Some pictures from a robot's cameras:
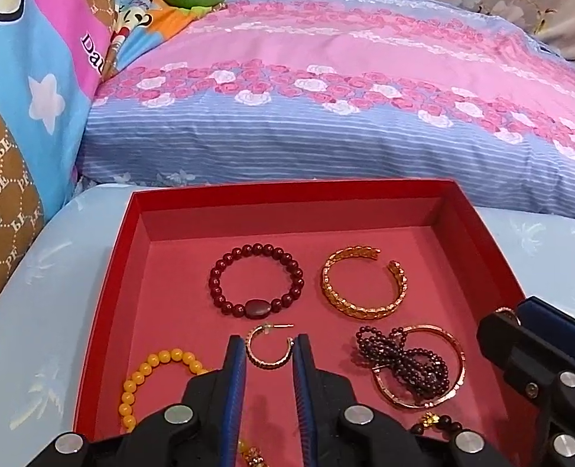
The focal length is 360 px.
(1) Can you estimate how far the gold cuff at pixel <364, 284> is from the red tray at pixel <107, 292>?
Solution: About 6.5 inches, straight-line.
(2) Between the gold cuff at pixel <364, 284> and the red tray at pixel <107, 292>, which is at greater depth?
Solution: the gold cuff
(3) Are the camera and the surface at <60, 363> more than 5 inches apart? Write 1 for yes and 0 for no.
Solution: 1
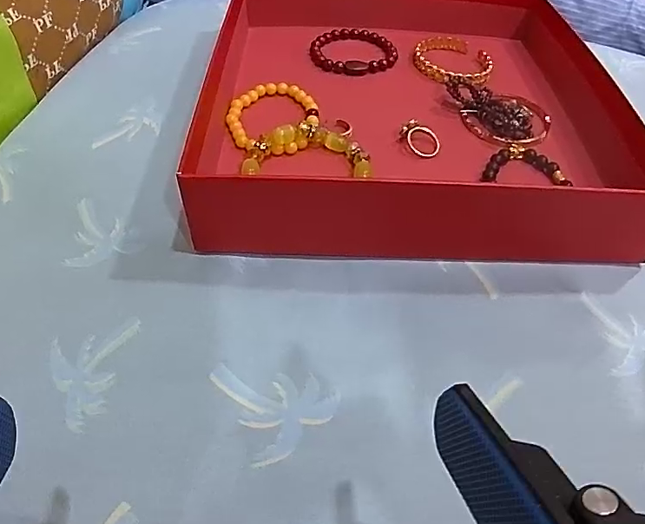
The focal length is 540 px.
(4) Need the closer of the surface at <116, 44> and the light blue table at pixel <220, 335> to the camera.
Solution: The light blue table at pixel <220, 335>.
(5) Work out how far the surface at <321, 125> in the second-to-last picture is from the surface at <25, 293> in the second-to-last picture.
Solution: roughly 11.8 inches
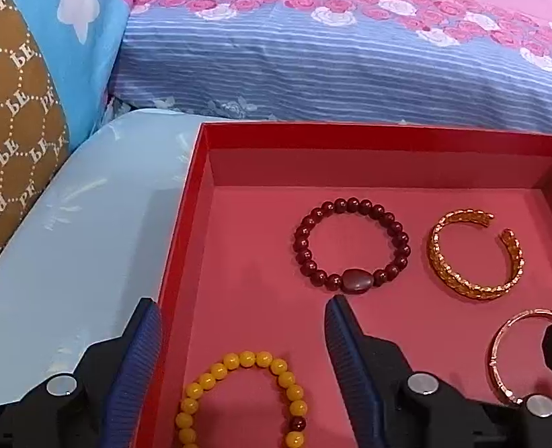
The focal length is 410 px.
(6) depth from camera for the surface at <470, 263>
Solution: Maybe 8.5 inches.
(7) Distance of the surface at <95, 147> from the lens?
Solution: It's roughly 11.1 inches from the lens.
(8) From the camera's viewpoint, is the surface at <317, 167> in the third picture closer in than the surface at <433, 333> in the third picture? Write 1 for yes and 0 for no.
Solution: 0
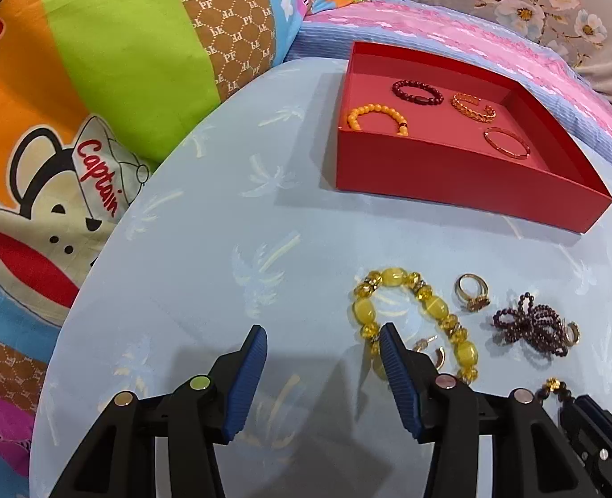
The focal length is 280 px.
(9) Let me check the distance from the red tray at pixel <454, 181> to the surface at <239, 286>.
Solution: About 5.8 inches, straight-line.
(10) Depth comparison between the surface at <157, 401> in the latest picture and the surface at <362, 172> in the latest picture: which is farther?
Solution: Probably the surface at <362, 172> in the latest picture.
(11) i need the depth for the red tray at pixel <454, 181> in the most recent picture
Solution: It's roughly 6.1 inches from the lens.
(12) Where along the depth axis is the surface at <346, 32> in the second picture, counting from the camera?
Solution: 15.0 inches.
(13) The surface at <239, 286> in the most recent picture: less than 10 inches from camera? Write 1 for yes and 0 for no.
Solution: 1
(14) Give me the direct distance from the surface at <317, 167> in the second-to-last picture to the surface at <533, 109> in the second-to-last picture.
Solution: About 8.2 inches apart.
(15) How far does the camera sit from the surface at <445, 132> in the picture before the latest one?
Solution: Its depth is about 8.6 inches.
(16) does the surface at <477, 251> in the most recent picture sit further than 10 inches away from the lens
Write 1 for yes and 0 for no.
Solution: 0
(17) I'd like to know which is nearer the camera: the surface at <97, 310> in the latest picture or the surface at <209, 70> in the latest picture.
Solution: That's the surface at <97, 310> in the latest picture.
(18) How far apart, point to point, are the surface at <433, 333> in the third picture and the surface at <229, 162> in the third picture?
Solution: Looks like 5.8 inches.
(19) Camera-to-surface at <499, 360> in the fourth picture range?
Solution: That's 4.6 inches.
